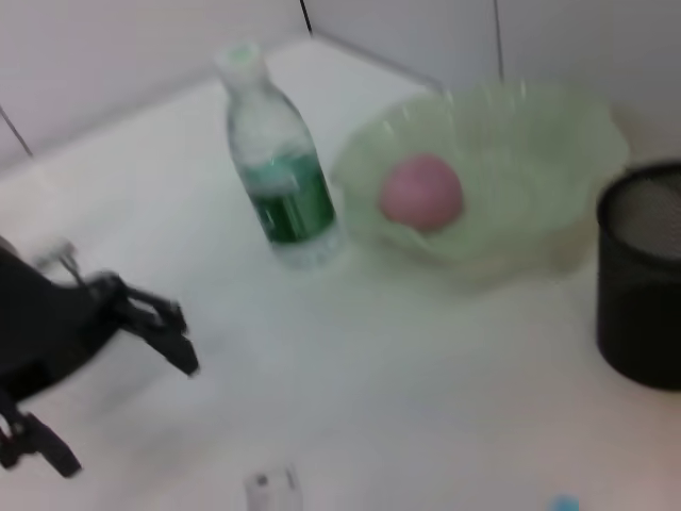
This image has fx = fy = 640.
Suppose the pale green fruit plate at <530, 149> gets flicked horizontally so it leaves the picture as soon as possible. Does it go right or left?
right
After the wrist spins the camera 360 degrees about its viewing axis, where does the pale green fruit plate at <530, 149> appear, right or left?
right
